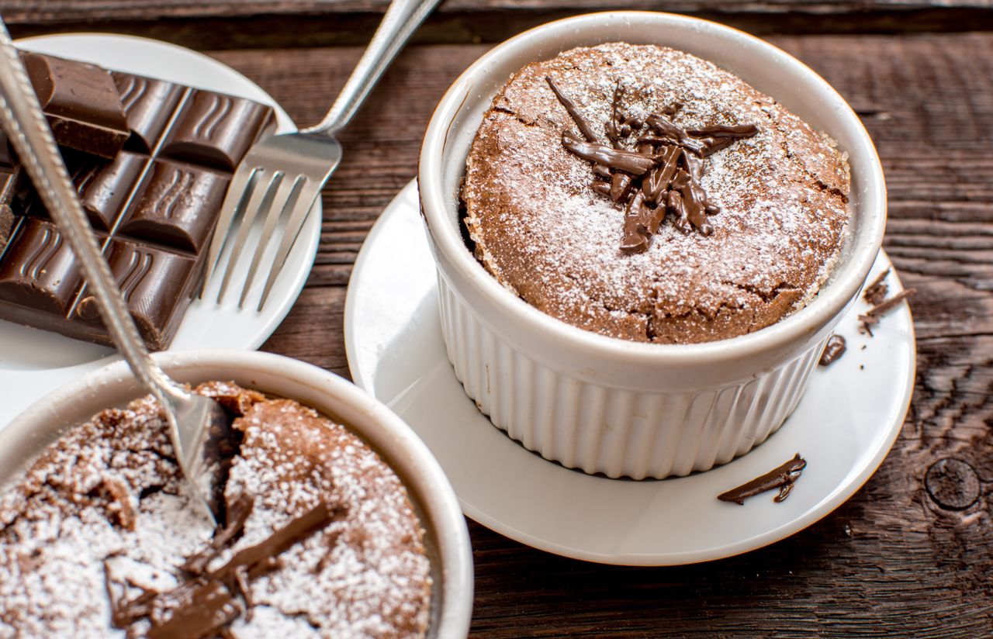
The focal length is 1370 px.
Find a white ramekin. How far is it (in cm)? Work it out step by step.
Pixel: (613, 373)
Edge pixels: (596, 468), (688, 20)
Size in the image = sqrt((688 - 596)^2 + (468 - 20)^2) = 457 px
Real size ≈ 9.1 cm
Depth = focal length * real size / size in the image = 1370 * 9.1 / 457 = 27.3 cm
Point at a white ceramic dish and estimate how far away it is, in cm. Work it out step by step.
Pixel: (603, 504)
Edge pixels: (353, 373), (865, 480)
Size in the image = sqrt((865 - 353)^2 + (480 - 373)^2) = 523 px
Real size ≈ 11.0 cm
Depth = focal length * real size / size in the image = 1370 * 11.0 / 523 = 28.8 cm
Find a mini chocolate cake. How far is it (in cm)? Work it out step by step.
Pixel: (652, 198)
Edge pixels: (468, 159), (840, 233)
Size in the image = sqrt((840 - 468)^2 + (233 - 159)^2) = 379 px
Real size ≈ 7.4 cm
Depth = focal length * real size / size in the image = 1370 * 7.4 / 379 = 26.7 cm
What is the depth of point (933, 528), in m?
0.290
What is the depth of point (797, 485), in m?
0.280
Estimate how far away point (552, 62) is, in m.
0.287
